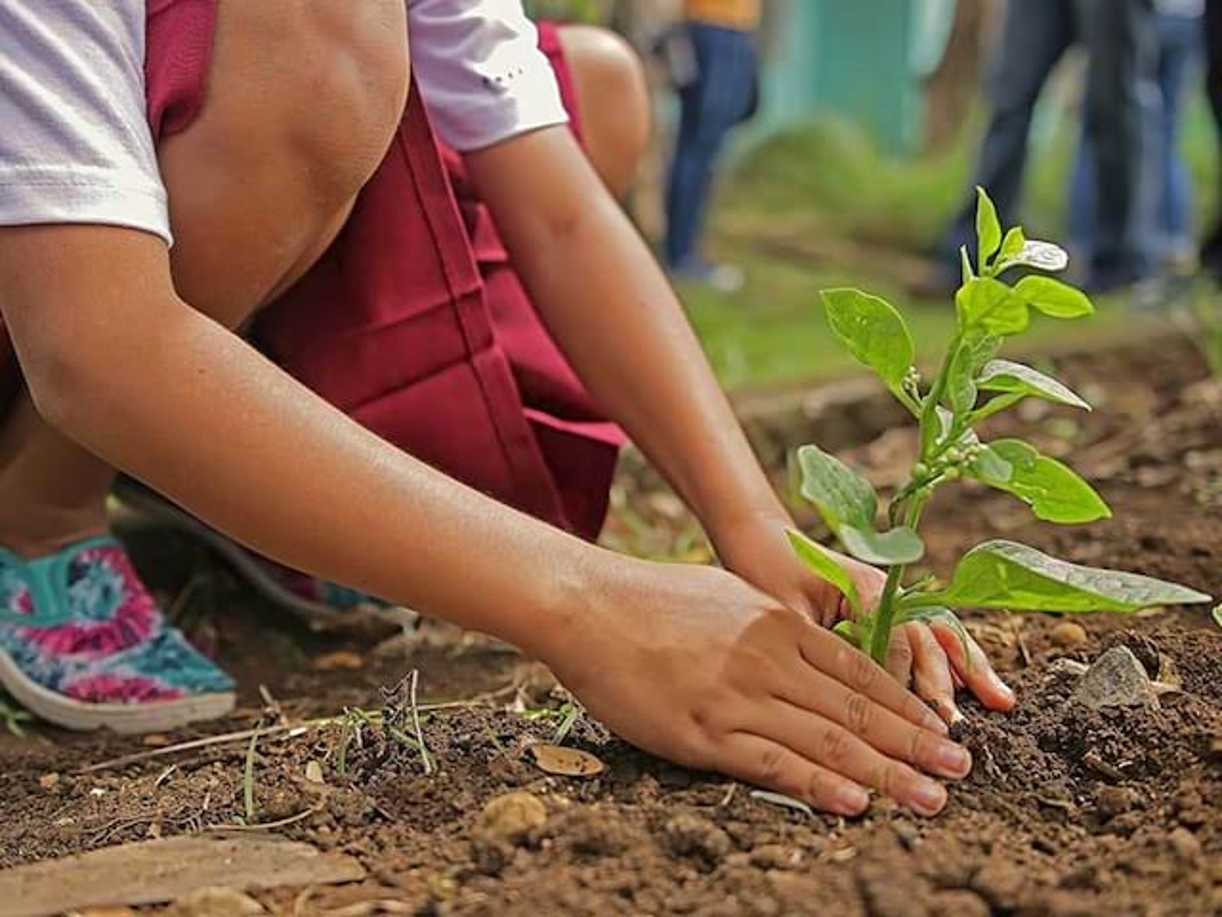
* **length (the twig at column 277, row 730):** 0.167 m
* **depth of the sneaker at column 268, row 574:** 1.248 m
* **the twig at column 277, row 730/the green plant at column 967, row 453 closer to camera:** The green plant
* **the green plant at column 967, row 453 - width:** 0.140 m
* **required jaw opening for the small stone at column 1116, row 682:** 0.026 m
